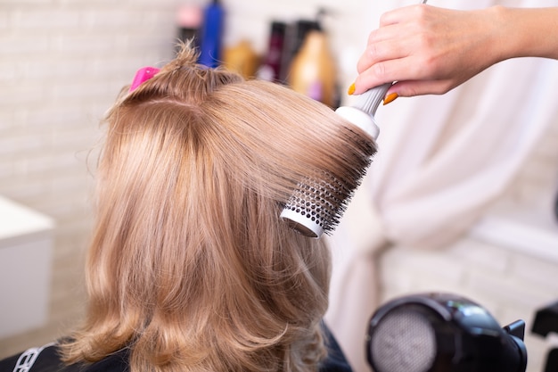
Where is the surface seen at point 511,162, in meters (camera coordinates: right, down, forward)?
(0.56, -0.06, 1.67)

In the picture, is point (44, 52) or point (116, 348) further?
point (44, 52)

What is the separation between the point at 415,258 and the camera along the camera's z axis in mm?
1886

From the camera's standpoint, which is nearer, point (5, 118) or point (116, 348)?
point (116, 348)

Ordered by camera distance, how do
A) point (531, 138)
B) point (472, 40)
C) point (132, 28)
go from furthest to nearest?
point (132, 28)
point (531, 138)
point (472, 40)

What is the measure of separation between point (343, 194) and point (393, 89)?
6.6 inches

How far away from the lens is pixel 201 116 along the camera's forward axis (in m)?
0.83

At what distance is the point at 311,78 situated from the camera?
6.36 feet

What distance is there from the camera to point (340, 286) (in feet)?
6.20

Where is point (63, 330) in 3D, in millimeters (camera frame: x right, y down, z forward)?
(-669, 448, 2137)

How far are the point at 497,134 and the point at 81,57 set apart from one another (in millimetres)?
1141

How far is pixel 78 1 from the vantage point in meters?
1.86

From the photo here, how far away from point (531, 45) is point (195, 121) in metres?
0.43

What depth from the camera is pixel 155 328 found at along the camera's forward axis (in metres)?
0.86

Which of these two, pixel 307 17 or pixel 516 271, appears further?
pixel 307 17

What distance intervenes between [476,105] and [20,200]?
123 centimetres

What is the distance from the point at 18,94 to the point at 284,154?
4.06 ft

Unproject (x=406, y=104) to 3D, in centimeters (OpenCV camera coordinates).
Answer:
(31, -20, 167)

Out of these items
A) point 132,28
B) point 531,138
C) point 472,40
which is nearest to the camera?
point 472,40

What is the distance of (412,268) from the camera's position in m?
1.90

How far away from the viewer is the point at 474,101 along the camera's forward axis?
1.69 meters

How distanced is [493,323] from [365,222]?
105 centimetres

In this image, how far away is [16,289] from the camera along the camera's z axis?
4.35ft
